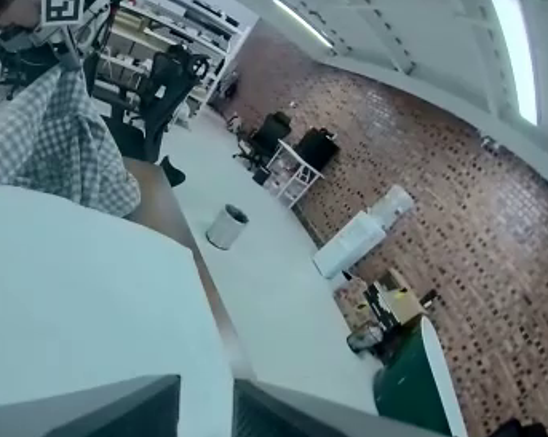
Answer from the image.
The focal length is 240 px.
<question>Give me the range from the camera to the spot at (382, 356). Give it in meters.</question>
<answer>2.56 meters</answer>
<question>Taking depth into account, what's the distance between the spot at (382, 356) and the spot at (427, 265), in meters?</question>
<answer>1.18 meters</answer>
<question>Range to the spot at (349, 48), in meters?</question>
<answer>4.71 meters</answer>
